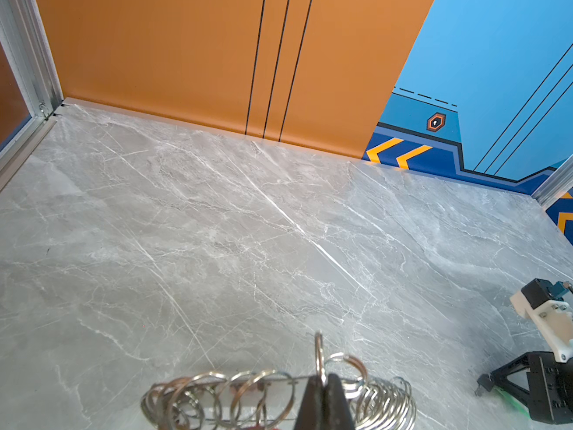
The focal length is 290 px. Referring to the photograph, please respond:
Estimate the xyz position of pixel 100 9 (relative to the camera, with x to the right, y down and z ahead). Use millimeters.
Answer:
(-283, -297, 503)

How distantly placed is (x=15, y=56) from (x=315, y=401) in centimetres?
66.5

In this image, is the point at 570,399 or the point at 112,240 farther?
the point at 112,240

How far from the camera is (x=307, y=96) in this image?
23.50 inches

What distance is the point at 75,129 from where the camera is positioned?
51.6 centimetres

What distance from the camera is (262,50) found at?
0.541 metres

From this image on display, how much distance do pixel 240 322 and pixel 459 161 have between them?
0.670 metres

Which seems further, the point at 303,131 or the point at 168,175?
the point at 303,131

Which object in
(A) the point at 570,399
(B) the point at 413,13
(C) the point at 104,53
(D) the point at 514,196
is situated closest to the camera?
(A) the point at 570,399

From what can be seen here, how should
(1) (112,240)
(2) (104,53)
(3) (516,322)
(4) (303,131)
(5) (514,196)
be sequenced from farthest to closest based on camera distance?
(5) (514,196), (4) (303,131), (2) (104,53), (3) (516,322), (1) (112,240)

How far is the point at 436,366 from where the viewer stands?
37.5 cm

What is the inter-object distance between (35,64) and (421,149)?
74.9 cm

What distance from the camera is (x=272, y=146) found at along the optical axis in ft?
2.023

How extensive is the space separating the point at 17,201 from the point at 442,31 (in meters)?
0.695

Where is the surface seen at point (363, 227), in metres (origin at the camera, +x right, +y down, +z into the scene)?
(0.142, 0.022, 0.521)

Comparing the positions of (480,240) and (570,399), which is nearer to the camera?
(570,399)

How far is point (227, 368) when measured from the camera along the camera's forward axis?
32.9 cm

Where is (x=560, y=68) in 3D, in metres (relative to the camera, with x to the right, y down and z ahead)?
(0.581, -0.290, 0.559)

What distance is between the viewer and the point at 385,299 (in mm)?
430

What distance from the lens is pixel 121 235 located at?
0.410 metres

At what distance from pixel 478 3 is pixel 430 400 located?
60.5cm

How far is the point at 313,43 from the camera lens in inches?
20.84

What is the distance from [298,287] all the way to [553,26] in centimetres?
66.2
